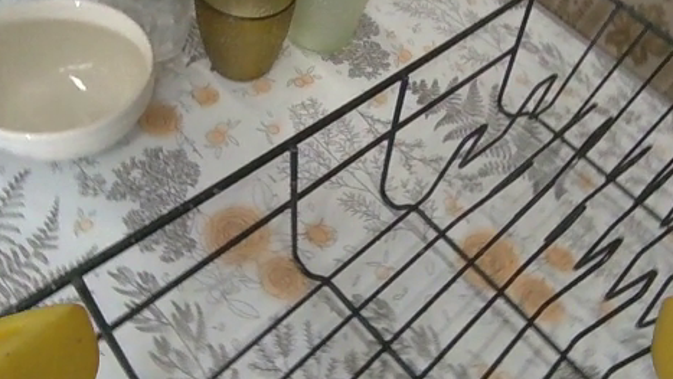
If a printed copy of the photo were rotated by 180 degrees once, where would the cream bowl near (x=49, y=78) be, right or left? right
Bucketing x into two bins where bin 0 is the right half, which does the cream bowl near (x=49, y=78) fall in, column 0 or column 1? column 1
